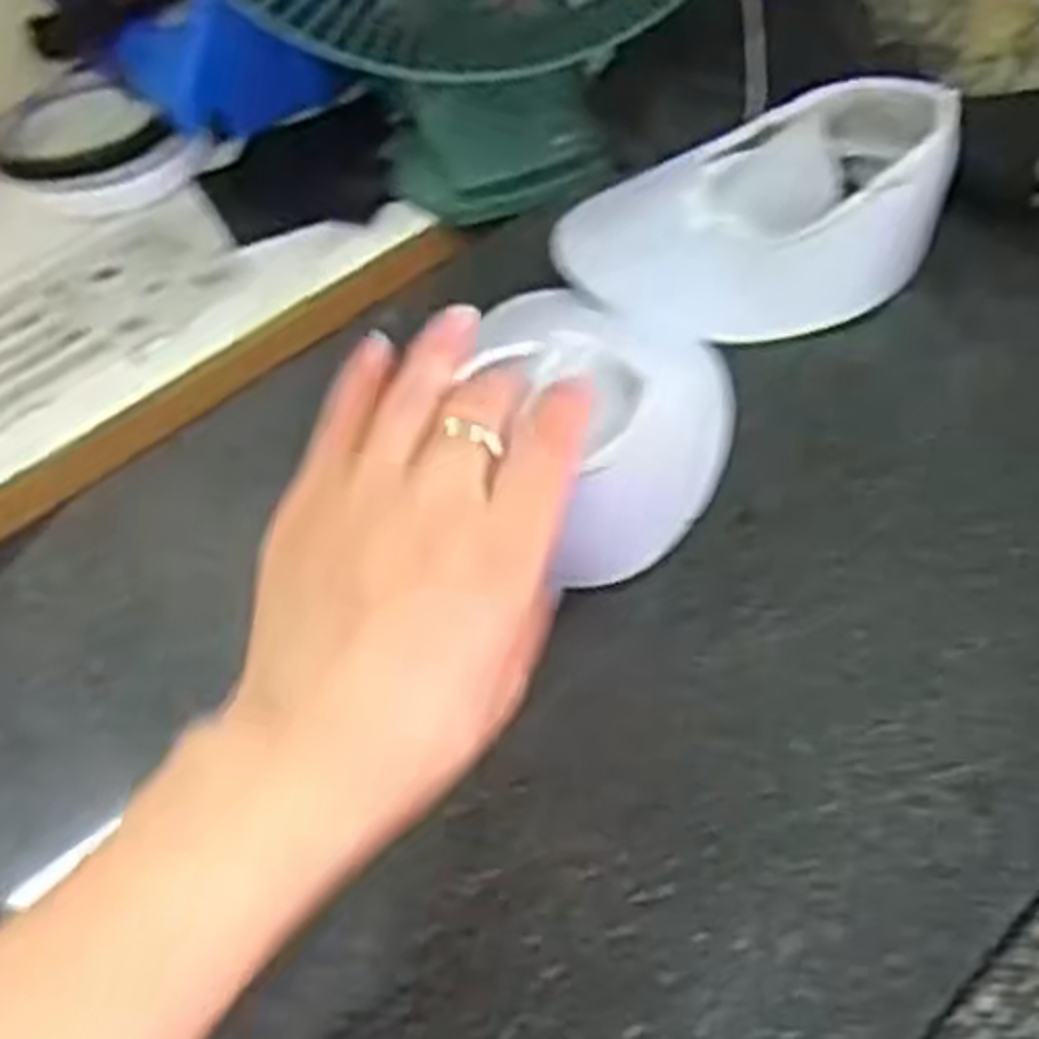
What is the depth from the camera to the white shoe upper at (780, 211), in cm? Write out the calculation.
Edge pixels: (570, 284), (961, 96)
Real span across the line of sight ~ 18.4 cm
Span in pixels = sqrt((961 - 570)**2 + (284 - 96)**2) = 434 px
Focal length ~ 1400 px
Depth = focal length * real span / span in pixels = 1400 * 18.4 / 434 = 59.4 cm
